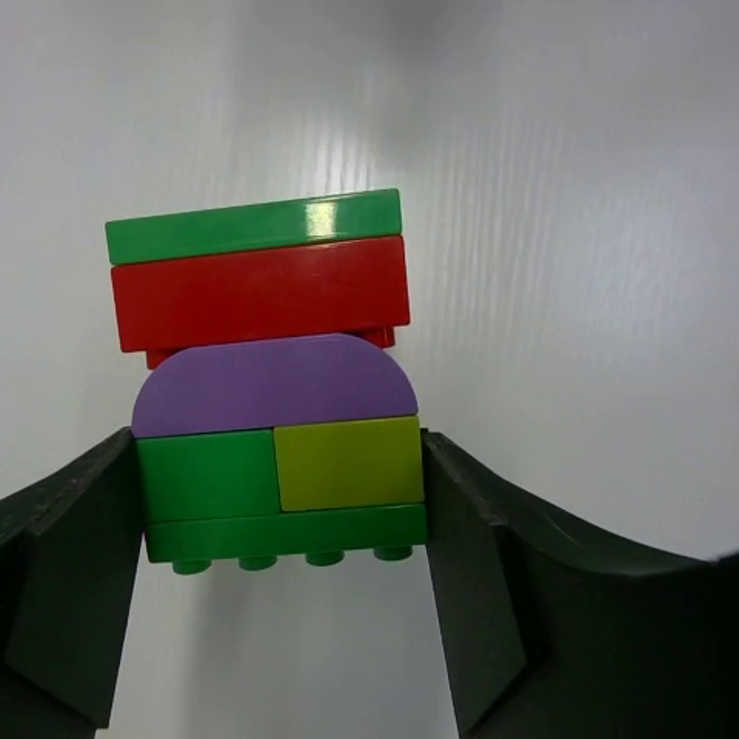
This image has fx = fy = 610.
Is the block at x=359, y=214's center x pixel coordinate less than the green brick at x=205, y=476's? no
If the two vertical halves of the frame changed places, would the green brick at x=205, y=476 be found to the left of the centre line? no
